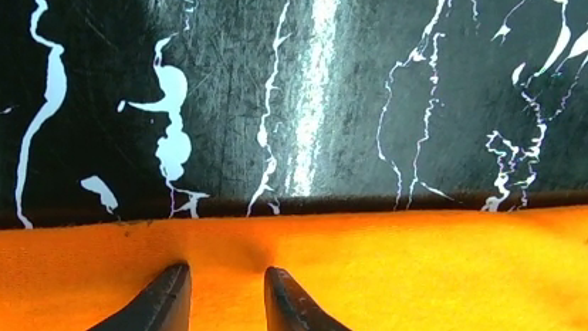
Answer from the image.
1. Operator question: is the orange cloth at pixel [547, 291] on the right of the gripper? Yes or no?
Yes.
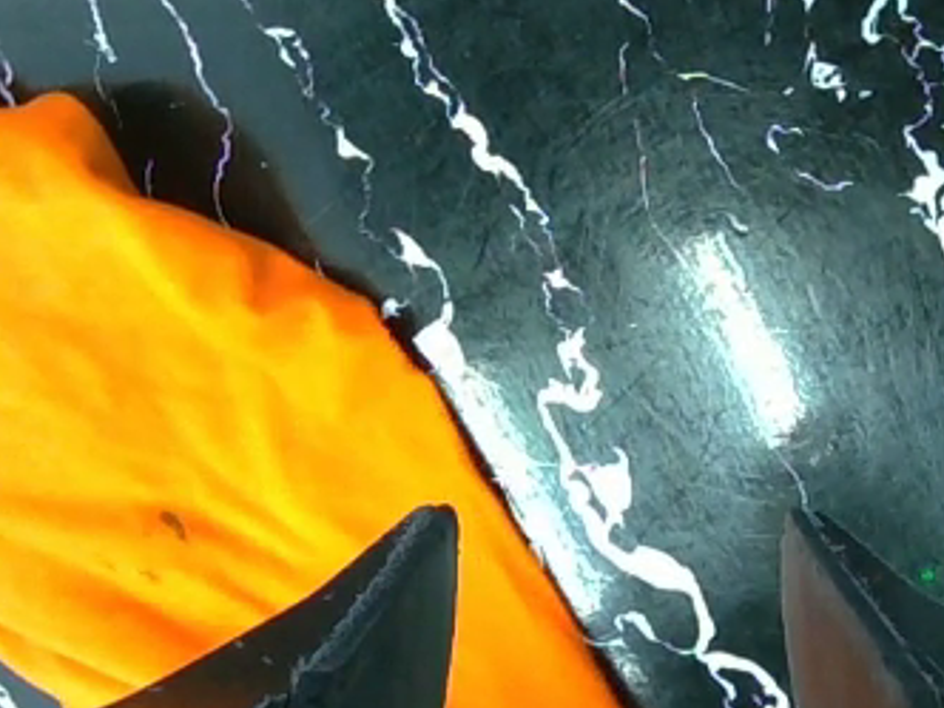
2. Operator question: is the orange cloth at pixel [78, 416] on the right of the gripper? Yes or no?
No.
